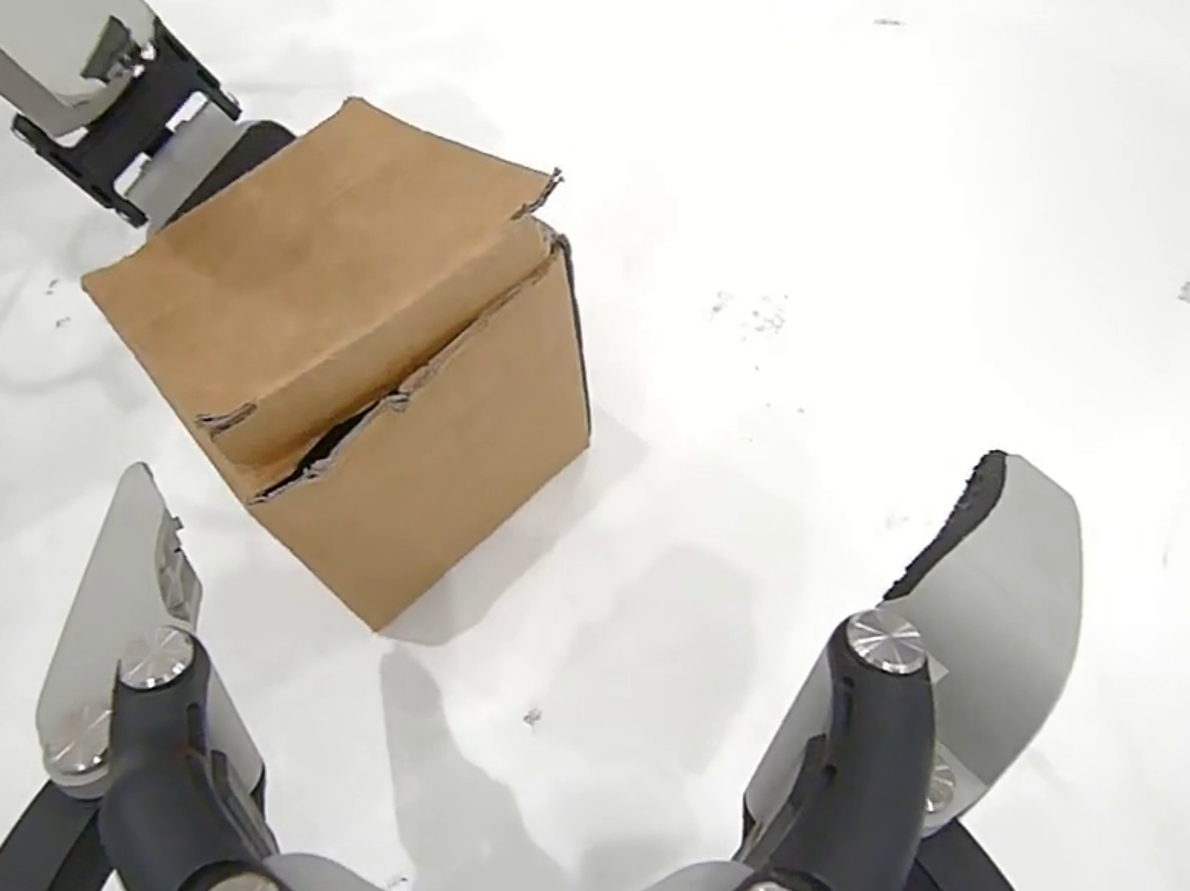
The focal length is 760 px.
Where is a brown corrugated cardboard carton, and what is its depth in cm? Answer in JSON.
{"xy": [360, 332], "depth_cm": 13.1}
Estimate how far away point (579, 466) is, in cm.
22.0
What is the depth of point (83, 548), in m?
0.226
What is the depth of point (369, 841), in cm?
17.6
